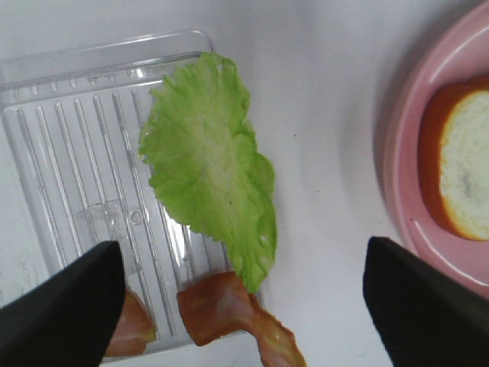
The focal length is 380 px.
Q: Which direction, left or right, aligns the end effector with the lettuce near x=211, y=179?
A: My answer: left.
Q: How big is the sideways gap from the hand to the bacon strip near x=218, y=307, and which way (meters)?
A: Estimate: 0.015 meters to the left.
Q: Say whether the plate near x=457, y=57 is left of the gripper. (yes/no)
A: No
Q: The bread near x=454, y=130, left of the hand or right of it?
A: Right!
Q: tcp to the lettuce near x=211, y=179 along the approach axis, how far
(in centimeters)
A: Roughly 8.8 centimeters.
